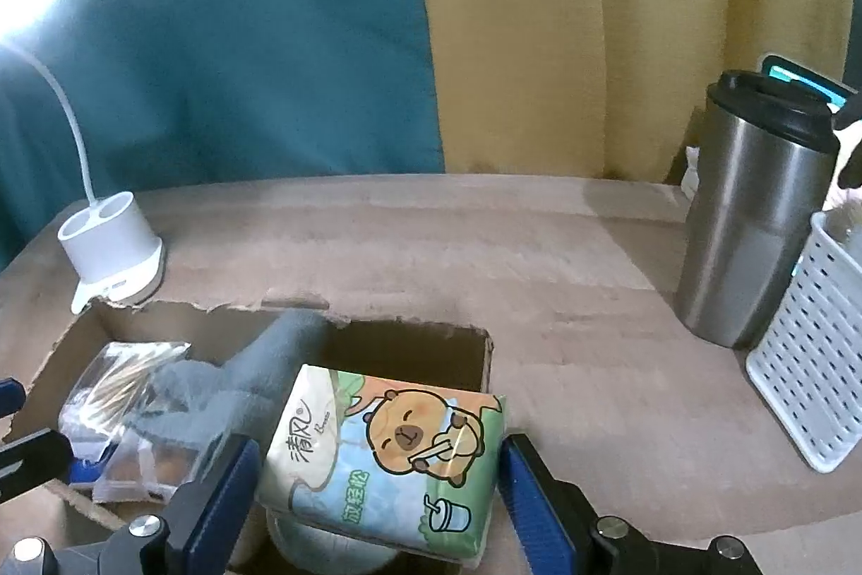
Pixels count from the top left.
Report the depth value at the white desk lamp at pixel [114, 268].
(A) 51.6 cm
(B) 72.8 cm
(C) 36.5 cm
(C) 36.5 cm
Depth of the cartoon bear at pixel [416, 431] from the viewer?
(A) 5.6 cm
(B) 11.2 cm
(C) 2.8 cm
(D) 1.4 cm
(B) 11.2 cm
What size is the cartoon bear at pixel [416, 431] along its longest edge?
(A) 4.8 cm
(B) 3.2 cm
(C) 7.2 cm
(B) 3.2 cm
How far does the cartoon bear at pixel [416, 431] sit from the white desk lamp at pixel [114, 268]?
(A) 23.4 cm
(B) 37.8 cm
(B) 37.8 cm
